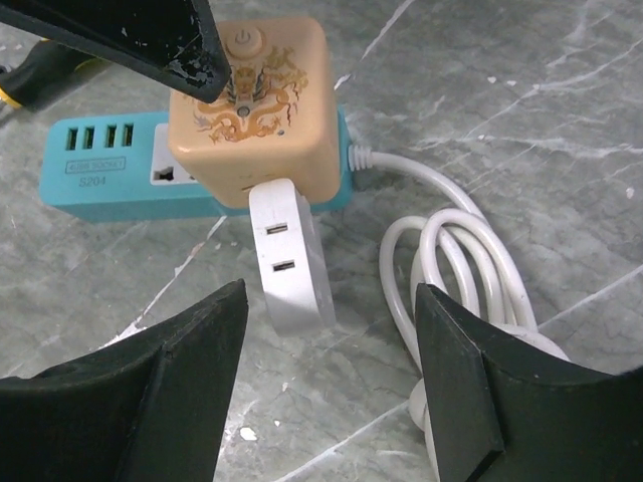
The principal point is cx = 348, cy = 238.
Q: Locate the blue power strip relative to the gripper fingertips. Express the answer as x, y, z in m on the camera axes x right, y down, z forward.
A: (-0.121, -0.045, 0.069)
